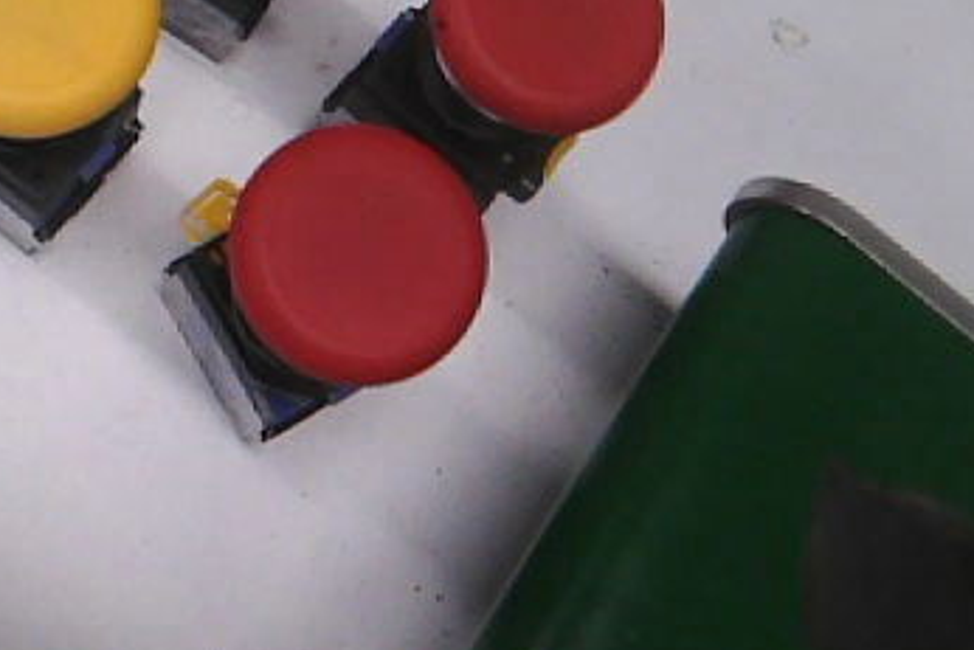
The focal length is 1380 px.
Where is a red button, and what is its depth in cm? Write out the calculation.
Position in the image: (356, 240)
Endpoints: (336, 128), (378, 381)
Apparent size = √((378 - 336)² + (381 - 128)²) = 256 px
True size ≈ 3.7 cm
Depth = focal length · true size / apparent size = 1380 · 3.7 / 256 = 19.9 cm
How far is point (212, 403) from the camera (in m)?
0.262
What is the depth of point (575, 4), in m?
0.213
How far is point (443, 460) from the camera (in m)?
0.269
